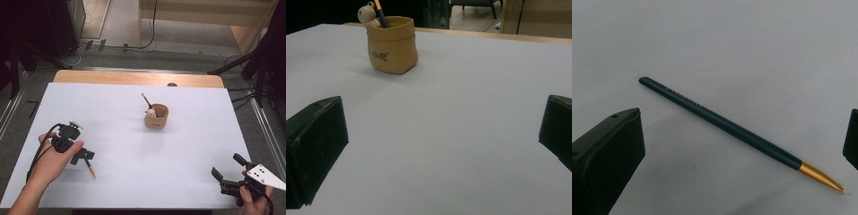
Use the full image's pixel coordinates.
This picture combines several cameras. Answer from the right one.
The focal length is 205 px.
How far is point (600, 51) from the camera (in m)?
0.118
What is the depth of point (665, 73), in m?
0.123
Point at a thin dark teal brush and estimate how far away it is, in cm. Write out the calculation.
Location: (730, 126)
Opposite edges: (641, 77), (847, 192)
Apparent size = √((847 − 641)² + (192 − 77)²) = 236 px
Real size ≈ 15.7 cm
Distance = focal length × real size / apparent size = 205 × 15.7 / 236 = 13.6 cm
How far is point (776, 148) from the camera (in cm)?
12.8
